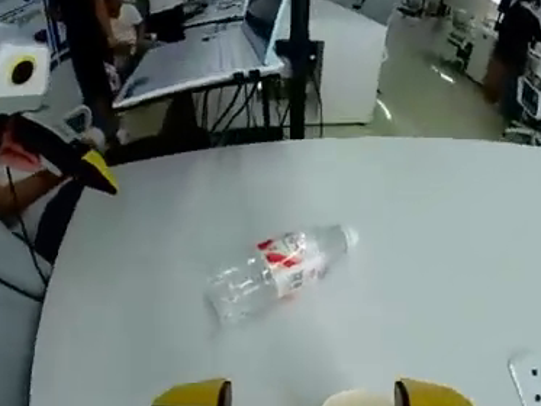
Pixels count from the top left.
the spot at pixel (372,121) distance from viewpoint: 216 cm
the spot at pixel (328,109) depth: 200 cm
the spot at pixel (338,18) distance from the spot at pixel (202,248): 194 cm
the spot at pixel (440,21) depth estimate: 377 cm
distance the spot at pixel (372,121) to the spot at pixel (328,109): 39 cm
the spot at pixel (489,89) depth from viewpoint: 267 cm
